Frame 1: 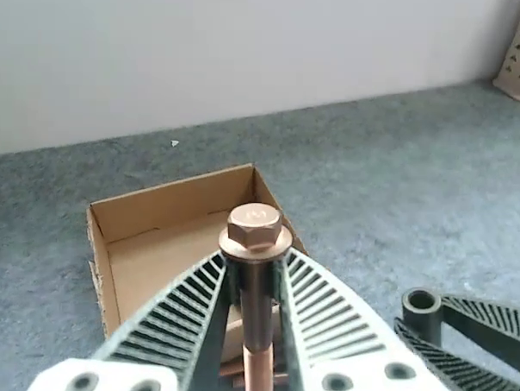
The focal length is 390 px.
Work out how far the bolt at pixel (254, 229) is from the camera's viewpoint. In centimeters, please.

About 10.7 cm.

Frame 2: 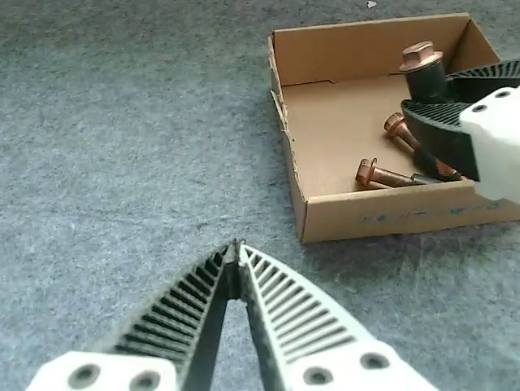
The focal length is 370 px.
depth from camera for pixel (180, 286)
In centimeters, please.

About 10.7 cm.

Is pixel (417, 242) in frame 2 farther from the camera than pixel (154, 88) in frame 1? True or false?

False.

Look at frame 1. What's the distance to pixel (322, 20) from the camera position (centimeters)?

About 45.9 cm.

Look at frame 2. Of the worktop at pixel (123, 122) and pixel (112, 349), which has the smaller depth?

Pixel (112, 349).

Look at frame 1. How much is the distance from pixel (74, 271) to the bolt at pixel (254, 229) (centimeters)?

About 29.6 cm.

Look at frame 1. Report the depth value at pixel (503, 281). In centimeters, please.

About 34.8 cm.

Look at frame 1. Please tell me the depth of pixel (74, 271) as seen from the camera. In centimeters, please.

About 34.7 cm.

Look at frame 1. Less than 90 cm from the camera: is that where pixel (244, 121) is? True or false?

True.

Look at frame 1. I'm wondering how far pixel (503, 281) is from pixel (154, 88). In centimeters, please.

About 41.1 cm.

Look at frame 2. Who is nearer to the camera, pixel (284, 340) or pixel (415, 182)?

Pixel (284, 340).

